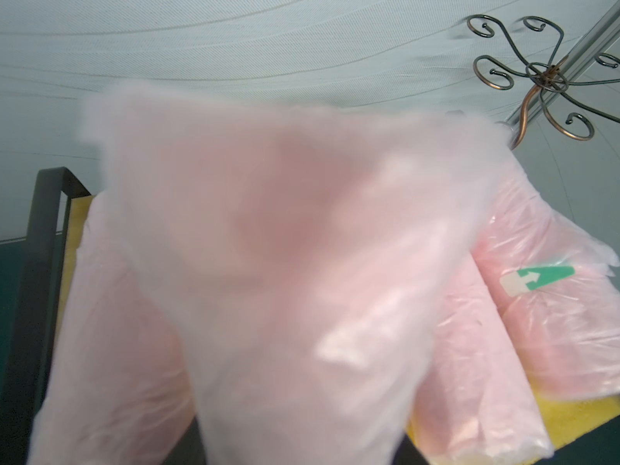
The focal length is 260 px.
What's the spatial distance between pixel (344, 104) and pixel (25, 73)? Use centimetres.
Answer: 42.7
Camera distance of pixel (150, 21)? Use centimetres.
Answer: 27.9
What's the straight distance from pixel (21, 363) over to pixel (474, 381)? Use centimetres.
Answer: 18.3
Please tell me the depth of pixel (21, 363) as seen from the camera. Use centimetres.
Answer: 10.3
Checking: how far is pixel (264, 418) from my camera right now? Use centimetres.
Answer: 6.7
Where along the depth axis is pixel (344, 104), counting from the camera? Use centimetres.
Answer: 45.0
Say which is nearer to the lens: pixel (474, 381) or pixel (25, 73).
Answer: pixel (474, 381)
